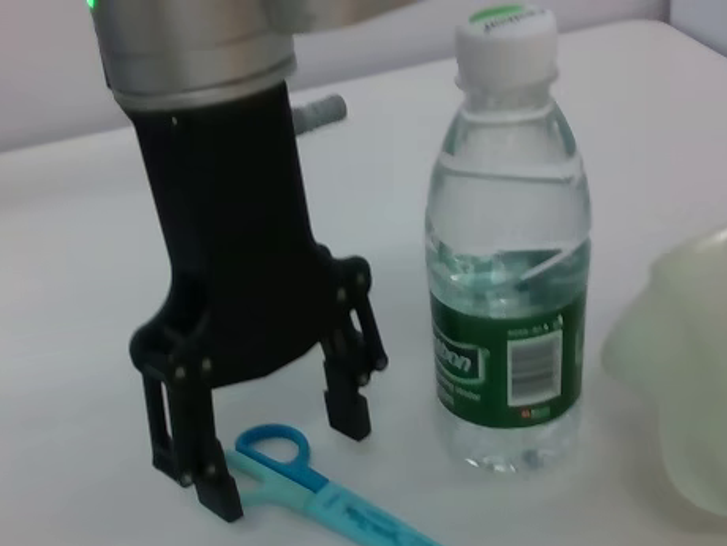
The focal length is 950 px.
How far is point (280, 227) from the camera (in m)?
0.31
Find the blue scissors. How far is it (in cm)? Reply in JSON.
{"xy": [290, 483], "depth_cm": 39.5}
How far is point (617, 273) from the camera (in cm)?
50.4
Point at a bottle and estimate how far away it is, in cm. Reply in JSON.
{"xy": [508, 217], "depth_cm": 32.7}
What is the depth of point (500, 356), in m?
0.35
